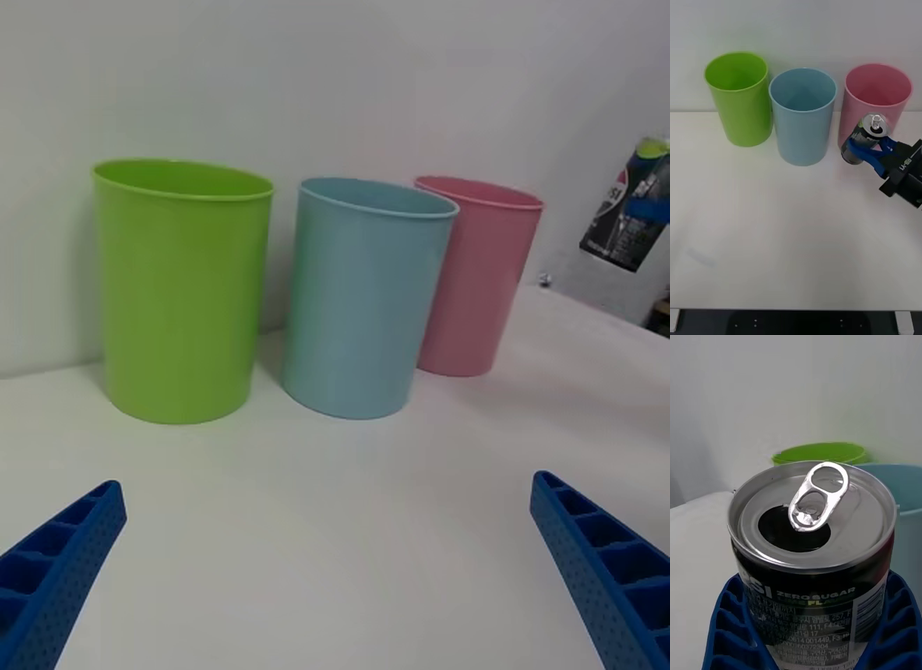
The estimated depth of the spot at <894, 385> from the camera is 440 millimetres.
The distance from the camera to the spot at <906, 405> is 437 millimetres.
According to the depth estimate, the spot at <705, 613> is 512 millimetres from the camera.
